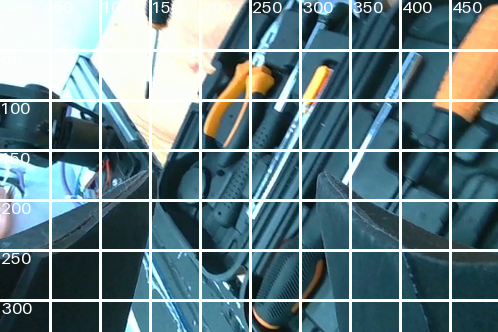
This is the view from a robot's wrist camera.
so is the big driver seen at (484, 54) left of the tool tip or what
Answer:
no
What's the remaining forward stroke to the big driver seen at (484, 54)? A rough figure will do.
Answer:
7 centimetres
